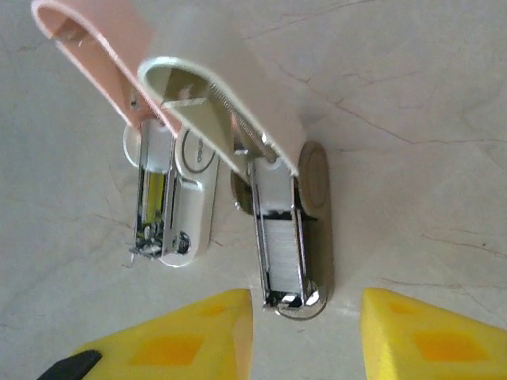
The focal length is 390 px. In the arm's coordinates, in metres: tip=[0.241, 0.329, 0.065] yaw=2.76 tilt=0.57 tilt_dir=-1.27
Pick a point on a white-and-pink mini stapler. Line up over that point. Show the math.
White-and-pink mini stapler: at (169, 196)
Where the gripper would land: (358, 256)
Error right in the image ≈ -0.070 m
Error up in the image ≈ 0.021 m
Image right, in the arm's axes = (cos(yaw), sin(yaw)) = (cos(2.76), sin(2.76)) = (-0.928, 0.372)
Image up, in the arm's axes = (-sin(yaw), cos(yaw)) = (-0.372, -0.928)
Move = error right × image right + error up × image up = -0.070 × (-0.928, 0.372) + 0.021 × (-0.372, -0.928) = (0.057, -0.046) m
New position = tip + move = (0.241, 0.329) + (0.057, -0.046) = (0.298, 0.283) m
Distance to move = √(0.057² + (-0.046)²) = 0.073 m
Lined up before moving (within 0.02 m)? 0.073 ≥ 0.02, so no
